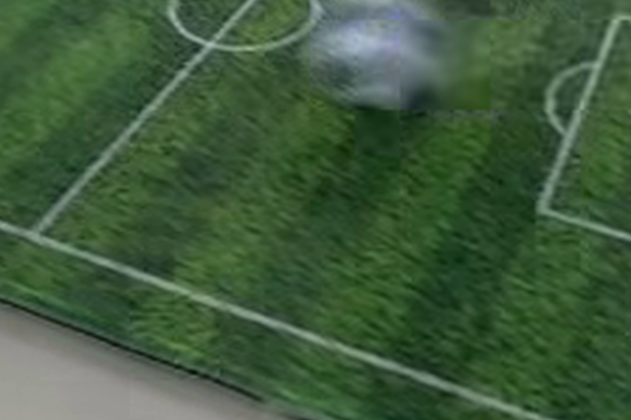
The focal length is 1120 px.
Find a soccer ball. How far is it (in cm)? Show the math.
Location: (373, 49)
Opposite edges: (307, 37), (449, 61)
Size in the image = √((449 − 307)² + (61 − 37)²) = 144 px
Physical size ≈ 3.0 cm
Depth = focal length × physical size / size in the image = 1120 × 3.0 / 144 = 23.3 cm
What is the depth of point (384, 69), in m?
0.223
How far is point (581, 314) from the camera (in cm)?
17.3
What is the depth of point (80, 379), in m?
0.163
